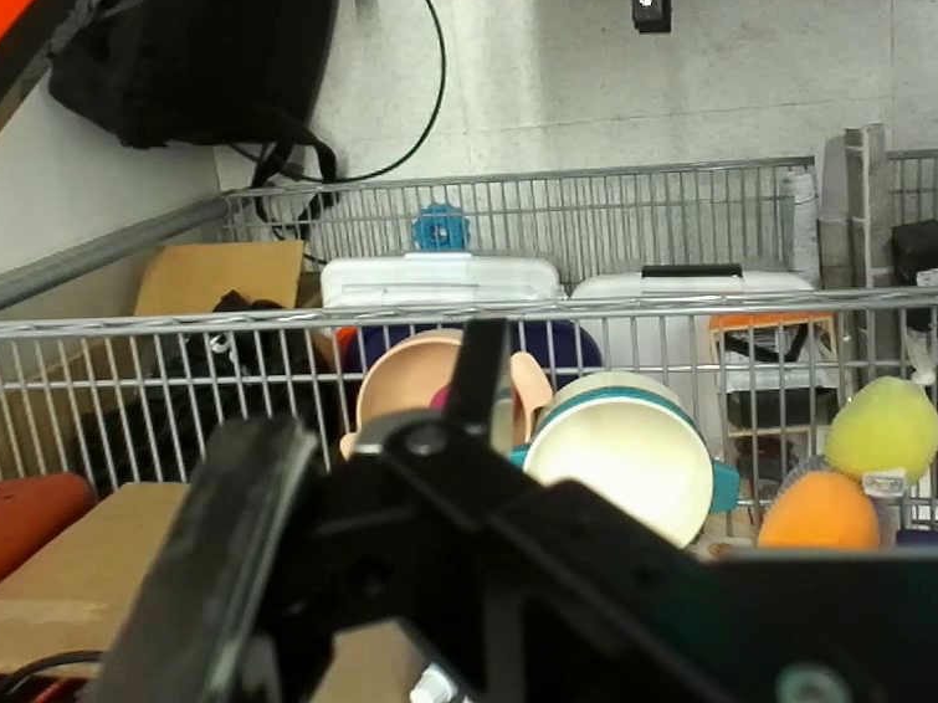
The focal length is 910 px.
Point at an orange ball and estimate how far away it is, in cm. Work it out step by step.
Pixel: (824, 514)
Edge pixels: (770, 508), (874, 511)
Span in the image = sqrt((874 - 770)^2 + (511 - 508)^2) = 104 px
Physical span ≈ 6.2 cm
Distance = focal length * physical span / span in the image = 910 * 6.2 / 104 = 54.2 cm
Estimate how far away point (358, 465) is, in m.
0.121
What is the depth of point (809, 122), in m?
1.273
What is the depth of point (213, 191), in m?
1.361
